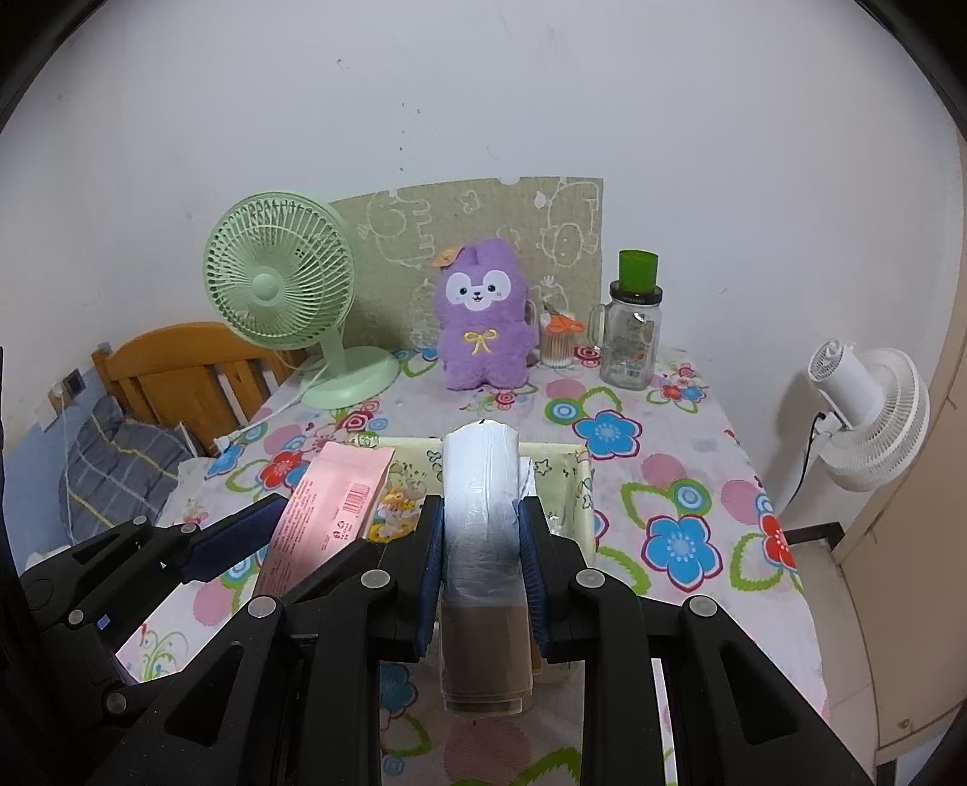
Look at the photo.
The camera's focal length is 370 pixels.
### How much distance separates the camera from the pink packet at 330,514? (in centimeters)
13.4

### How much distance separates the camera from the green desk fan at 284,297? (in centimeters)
38.1

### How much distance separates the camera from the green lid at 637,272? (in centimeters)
40.9

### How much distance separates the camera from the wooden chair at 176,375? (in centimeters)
72.7

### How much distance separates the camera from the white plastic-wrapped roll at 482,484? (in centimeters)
11.7

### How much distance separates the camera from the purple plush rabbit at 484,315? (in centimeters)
48.7

